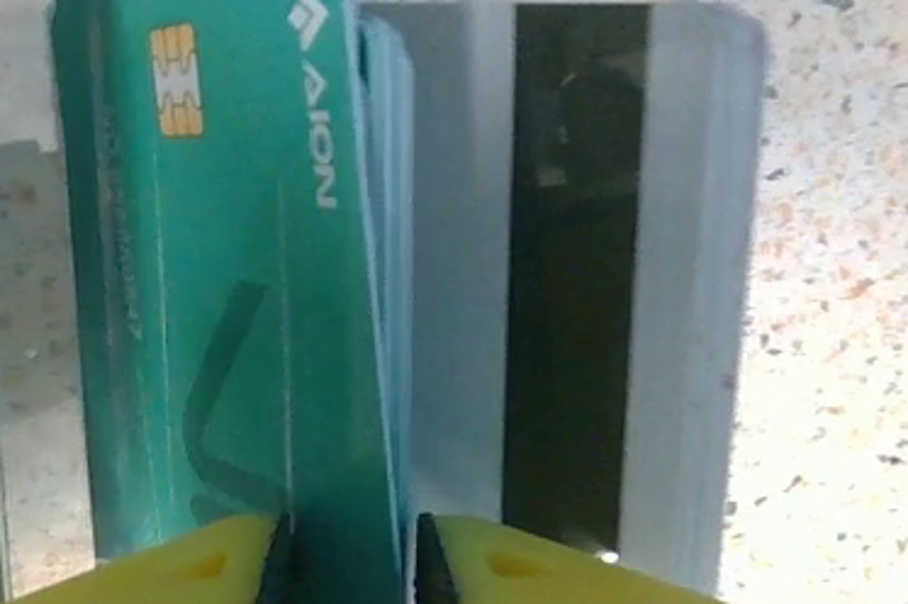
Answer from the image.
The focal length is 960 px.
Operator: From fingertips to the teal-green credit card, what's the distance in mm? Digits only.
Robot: 48
